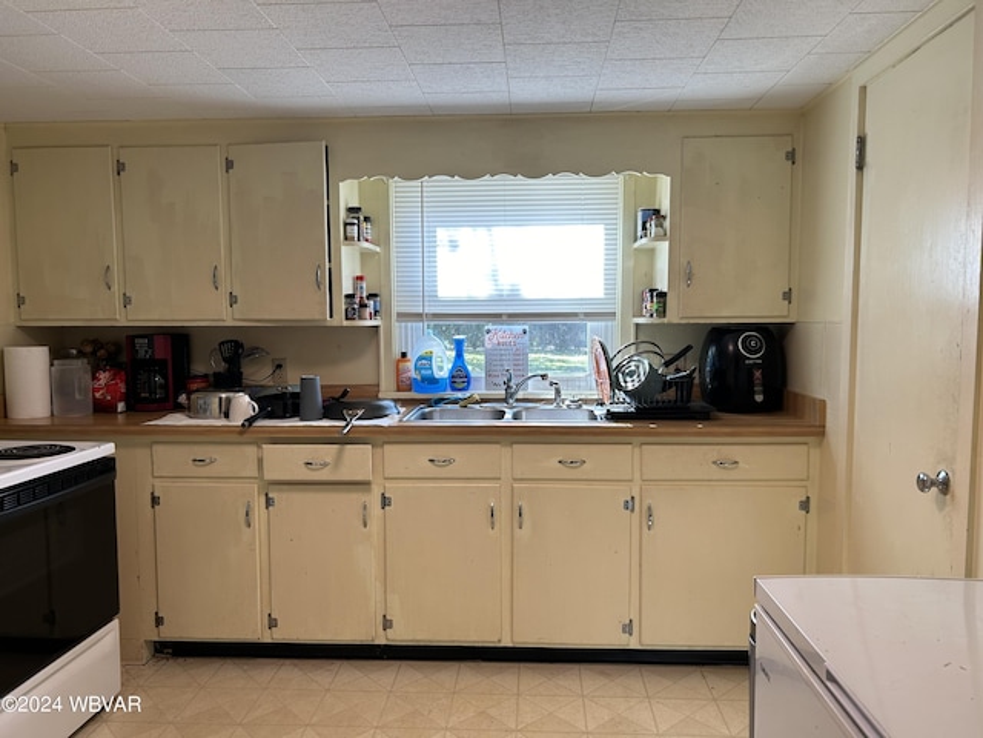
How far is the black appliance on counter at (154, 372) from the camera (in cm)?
287.7
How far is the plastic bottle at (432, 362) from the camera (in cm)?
304.9
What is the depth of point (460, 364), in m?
3.057
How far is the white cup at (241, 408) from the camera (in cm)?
256.1
